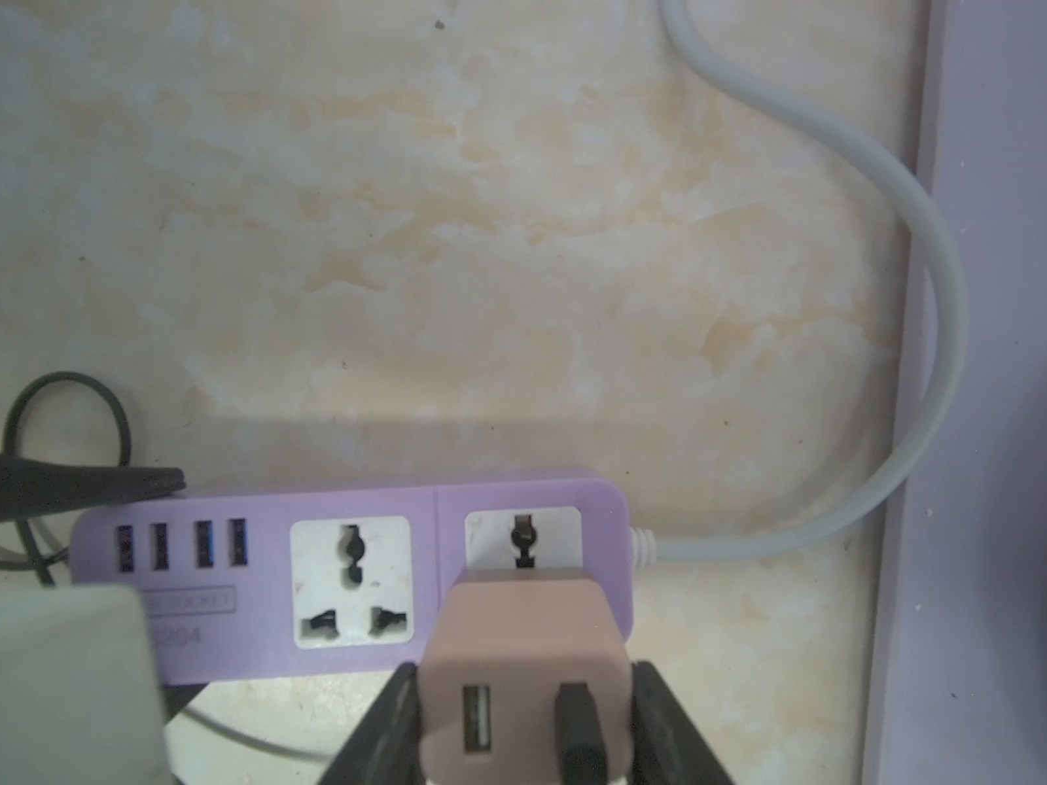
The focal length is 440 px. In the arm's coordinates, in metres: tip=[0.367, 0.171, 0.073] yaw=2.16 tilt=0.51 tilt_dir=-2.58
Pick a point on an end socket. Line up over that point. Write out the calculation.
End socket: pixel (523, 537)
Where the gripper would land: (527, 655)
Gap right in the image ≈ -0.001 m
Gap up in the image ≈ 0.018 m
Image right, in the arm's axes = (cos(yaw), sin(yaw)) = (cos(2.16), sin(2.16)) = (-0.556, 0.831)
Image up, in the arm's axes = (-sin(yaw), cos(yaw)) = (-0.831, -0.556)
Move = gap right × image right + gap up × image up = -0.001 × (-0.556, 0.831) + 0.018 × (-0.831, -0.556) = (-0.014, -0.011) m
Goal = tip + move = (0.367, 0.171) + (-0.014, -0.011) = (0.353, 0.160) m
Distance to move = √((-0.014)² + (-0.011)²) = 0.018 m
Lined up to begin with (within 0.02 m)? 0.018 < 0.02, so yes
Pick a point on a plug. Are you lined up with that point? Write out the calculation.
Plug: pixel (521, 632)
Where the gripper would land: (527, 655)
Gap right in the image ≈ -0.002 m
Gap up in the image ≈ 0.010 m
Image right, in the arm's axes = (cos(yaw), sin(yaw)) = (cos(2.16), sin(2.16)) = (-0.556, 0.831)
Image up, in the arm's axes = (-sin(yaw), cos(yaw)) = (-0.831, -0.556)
Move = gap right × image right + gap up × image up = -0.002 × (-0.556, 0.831) + 0.010 × (-0.831, -0.556) = (-0.007, -0.007) m
Goal = tip + move = (0.367, 0.171) + (-0.007, -0.007) = (0.360, 0.164) m
Distance to move = √((-0.007)² + (-0.007)²) = 0.010 m
Lined up (within 0.02 m)? 0.010 < 0.02, so yes
